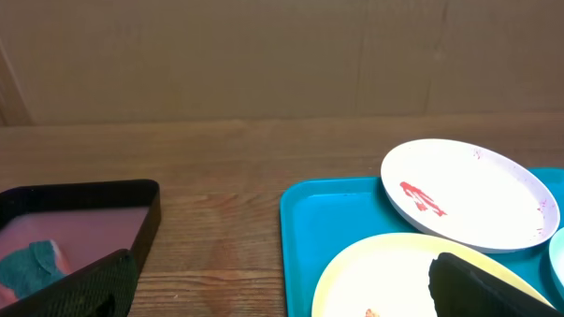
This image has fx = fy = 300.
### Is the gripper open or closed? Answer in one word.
Open

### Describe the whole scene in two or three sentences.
A brown wooden table stands against a plain brown surface. On the right is a blue tray holding a white plate with a red mark, a cream-coloured plate and part of another round item at the edge. On the left is a dark-rimmed container with a pinkish inside and a crumpled teal item, and black gripper fingers show at the bottom corners.

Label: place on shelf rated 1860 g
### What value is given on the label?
1860 g

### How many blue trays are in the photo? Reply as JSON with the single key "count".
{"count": 1}

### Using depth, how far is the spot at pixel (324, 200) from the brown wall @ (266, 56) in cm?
approximately 32.1 cm

